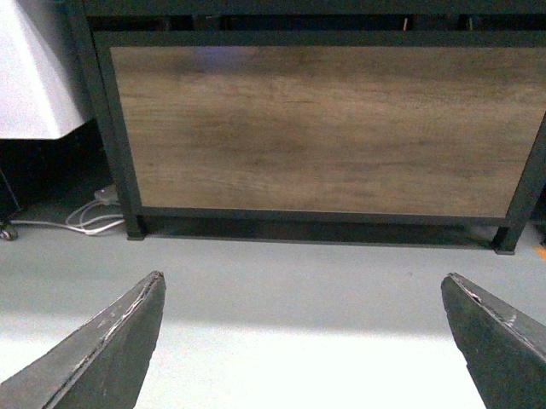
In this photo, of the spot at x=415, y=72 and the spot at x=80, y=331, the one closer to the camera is the spot at x=80, y=331.
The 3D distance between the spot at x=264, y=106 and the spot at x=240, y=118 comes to 6.2 centimetres.
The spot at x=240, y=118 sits 75.2 centimetres from the camera.
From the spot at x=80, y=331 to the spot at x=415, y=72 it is 75.7 centimetres.
